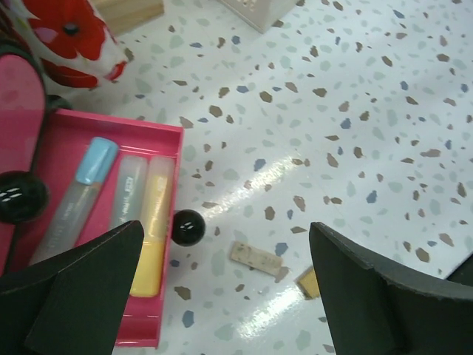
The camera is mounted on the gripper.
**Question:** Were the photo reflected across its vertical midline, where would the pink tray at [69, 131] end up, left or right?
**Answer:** right

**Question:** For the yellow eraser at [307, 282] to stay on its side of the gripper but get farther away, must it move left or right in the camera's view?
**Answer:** right

